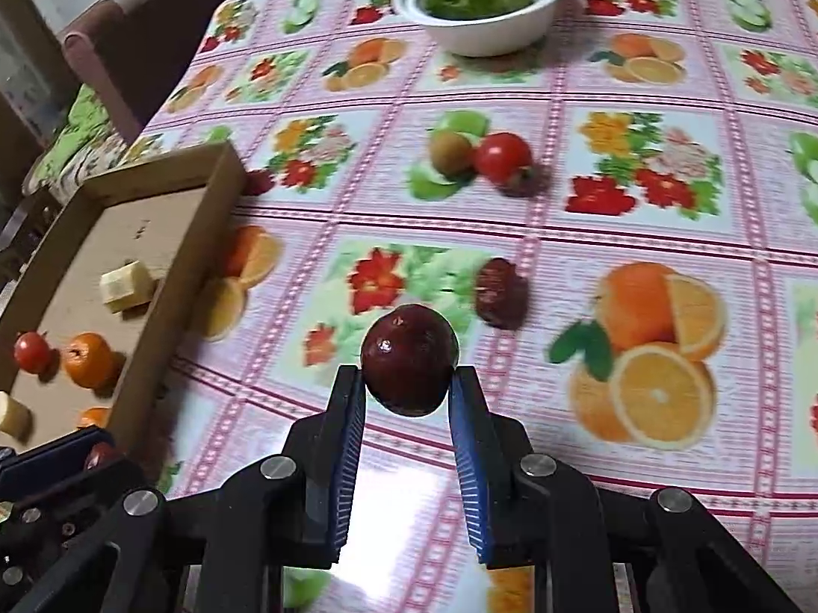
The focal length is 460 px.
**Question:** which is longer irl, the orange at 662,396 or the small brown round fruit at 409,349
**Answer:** orange

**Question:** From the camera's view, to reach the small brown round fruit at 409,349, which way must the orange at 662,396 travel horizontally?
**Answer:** left

